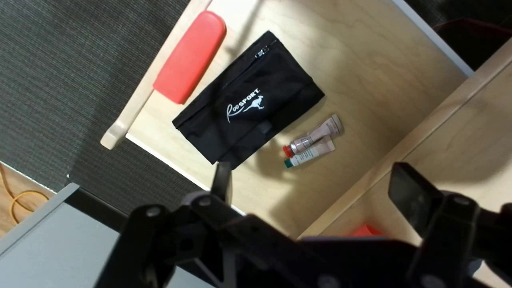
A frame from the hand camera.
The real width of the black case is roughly 10.4 cm.
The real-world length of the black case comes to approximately 16.7 cm.
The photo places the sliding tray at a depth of 35.6 cm.
